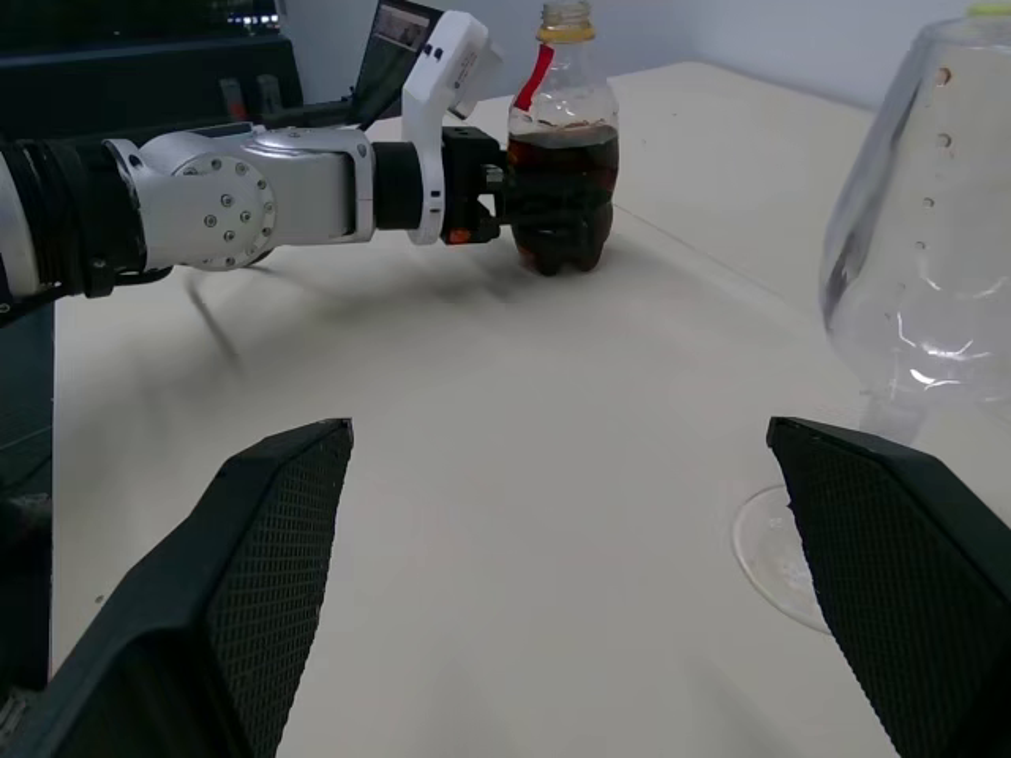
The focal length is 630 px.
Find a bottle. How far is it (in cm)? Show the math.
Pixel: (561, 152)
Opposite edges: (508, 130), (618, 144)
Size in pixels = √((618 - 508)² + (144 - 130)²) = 111 px
Physical size ≈ 6.6 cm
Depth = focal length × physical size / size in pixels = 630 × 6.6 / 111 = 37.5 cm
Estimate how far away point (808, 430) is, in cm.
9.2
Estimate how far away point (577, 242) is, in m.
0.387
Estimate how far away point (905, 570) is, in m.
0.069
